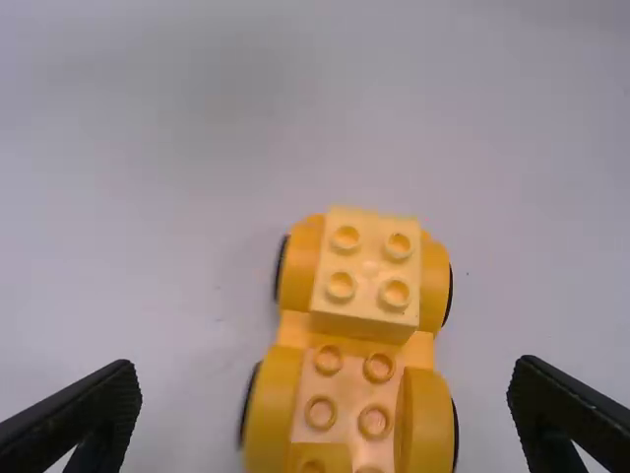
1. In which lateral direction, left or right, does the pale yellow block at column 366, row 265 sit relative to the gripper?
right
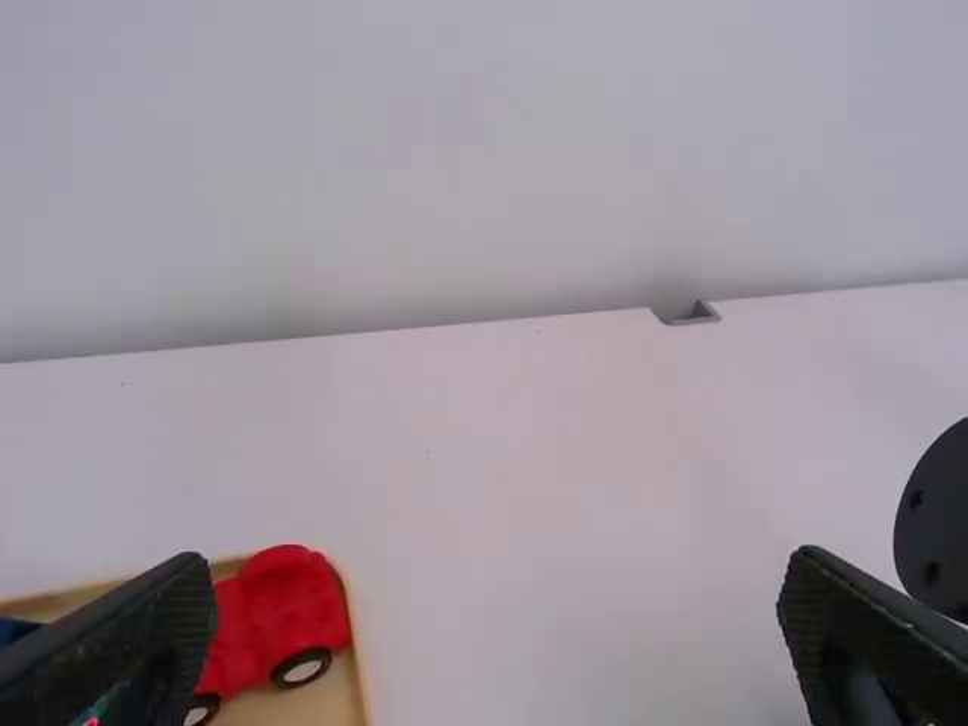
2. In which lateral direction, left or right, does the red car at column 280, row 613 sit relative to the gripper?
left
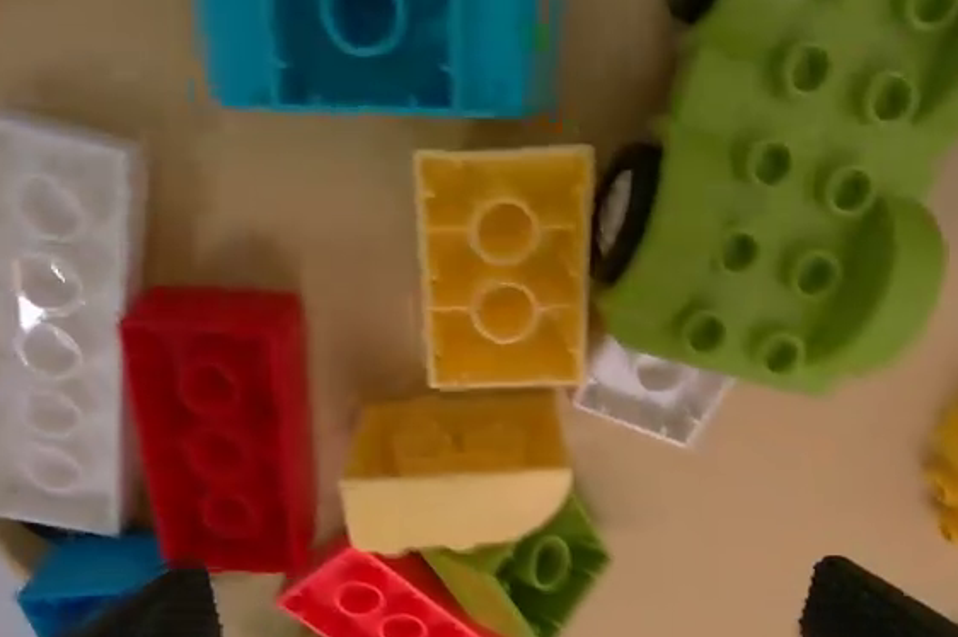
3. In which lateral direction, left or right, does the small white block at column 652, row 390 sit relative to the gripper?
right
